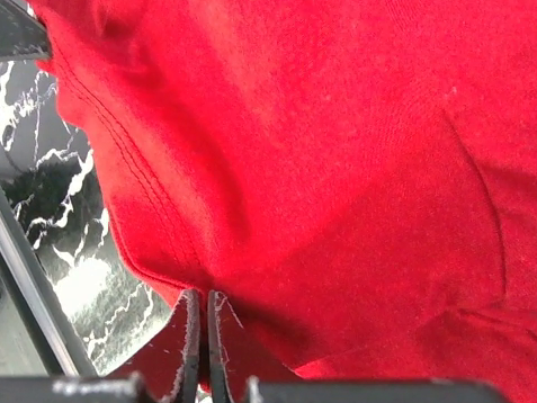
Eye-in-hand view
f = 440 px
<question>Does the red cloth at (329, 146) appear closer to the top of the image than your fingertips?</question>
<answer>Yes.</answer>
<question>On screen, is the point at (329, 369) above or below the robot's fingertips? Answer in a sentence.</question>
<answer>The point at (329, 369) appears below the robot's fingertips in the frame.</answer>
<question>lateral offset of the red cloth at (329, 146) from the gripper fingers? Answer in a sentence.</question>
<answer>Laterally, the red cloth at (329, 146) lies away from the gripper tips by 4.5 centimeters right.</answer>
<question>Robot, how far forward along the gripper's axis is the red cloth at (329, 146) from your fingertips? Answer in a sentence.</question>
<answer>Depth-wise, along the approach, the red cloth at (329, 146) lies in front of the fingers by 4.6 centimeters.</answer>
